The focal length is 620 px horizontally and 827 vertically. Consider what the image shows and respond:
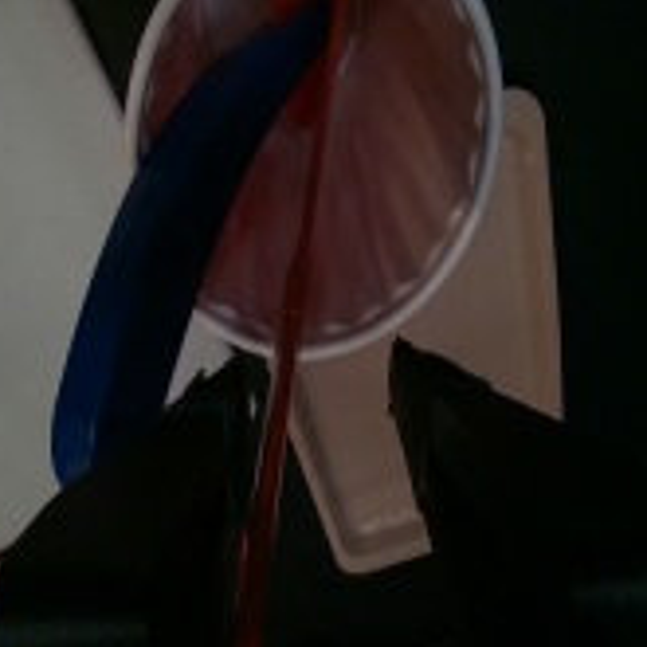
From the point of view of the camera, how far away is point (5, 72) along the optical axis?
8.45 inches

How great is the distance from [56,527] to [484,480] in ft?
0.205

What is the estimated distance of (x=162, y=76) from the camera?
15.6 centimetres

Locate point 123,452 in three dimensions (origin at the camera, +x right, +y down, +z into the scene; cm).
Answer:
(-3.2, 1.6, 9.7)

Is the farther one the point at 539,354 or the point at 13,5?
the point at 539,354

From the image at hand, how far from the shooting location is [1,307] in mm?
259

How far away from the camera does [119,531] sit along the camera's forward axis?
3.07 inches

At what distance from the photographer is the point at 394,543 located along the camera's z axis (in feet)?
1.242

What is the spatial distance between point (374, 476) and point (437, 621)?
12.9 centimetres

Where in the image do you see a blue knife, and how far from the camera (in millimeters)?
(170,248), 137 millimeters

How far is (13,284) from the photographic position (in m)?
0.254

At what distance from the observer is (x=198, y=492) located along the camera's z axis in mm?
94

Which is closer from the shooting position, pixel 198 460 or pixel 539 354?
pixel 198 460

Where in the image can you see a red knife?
(284,362)

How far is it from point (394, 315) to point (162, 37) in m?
0.092

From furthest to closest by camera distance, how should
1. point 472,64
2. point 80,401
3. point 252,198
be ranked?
point 252,198, point 472,64, point 80,401

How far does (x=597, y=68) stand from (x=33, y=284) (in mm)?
247

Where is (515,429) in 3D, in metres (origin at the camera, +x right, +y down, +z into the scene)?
(0.031, 0.013, 0.100)

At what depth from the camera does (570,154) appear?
273 mm

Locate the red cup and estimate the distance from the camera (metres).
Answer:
[374,143], 0.210 metres
